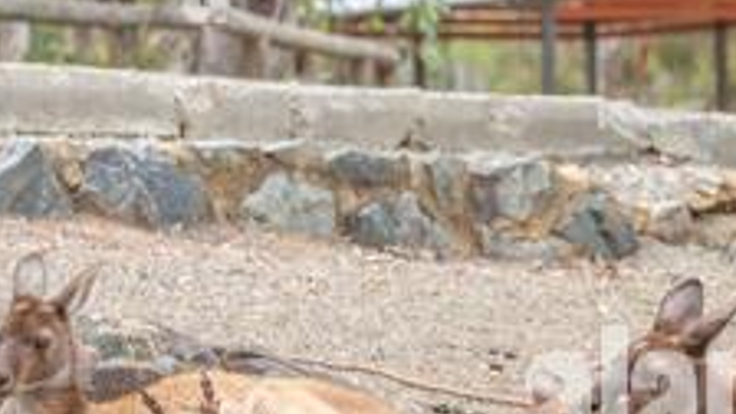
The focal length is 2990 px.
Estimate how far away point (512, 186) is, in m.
12.945
